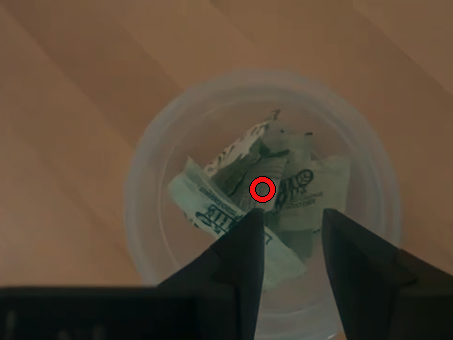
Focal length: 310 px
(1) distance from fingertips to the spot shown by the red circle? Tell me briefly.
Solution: 0.021 meters, roughly.
